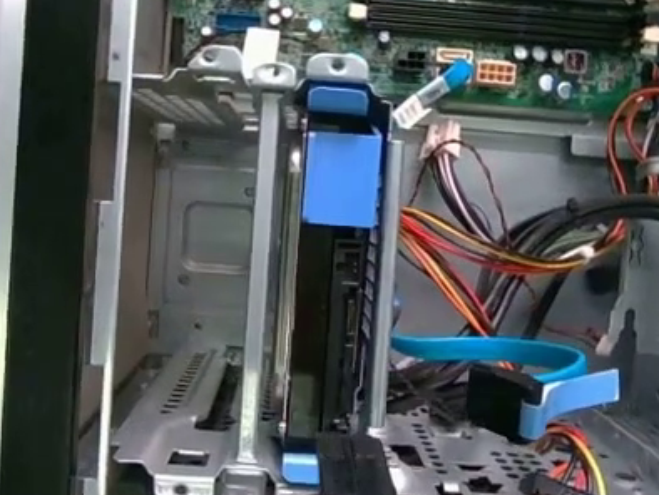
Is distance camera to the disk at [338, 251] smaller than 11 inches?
yep
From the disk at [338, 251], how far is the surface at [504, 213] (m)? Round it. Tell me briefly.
The 3D distance between the disk at [338, 251] and the surface at [504, 213] comes to 0.18 metres.
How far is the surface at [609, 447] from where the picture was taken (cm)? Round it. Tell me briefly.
From where the picture was taken, the surface at [609, 447] is about 29 centimetres away.
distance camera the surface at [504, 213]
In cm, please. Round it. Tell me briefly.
From the viewpoint of this photo, the surface at [504, 213] is 34 centimetres away.
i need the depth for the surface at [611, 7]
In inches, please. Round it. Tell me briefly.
The distance from the camera to the surface at [611, 7] is 13 inches.
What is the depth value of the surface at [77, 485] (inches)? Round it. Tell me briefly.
Measured from the camera, the surface at [77, 485] is 7 inches away.
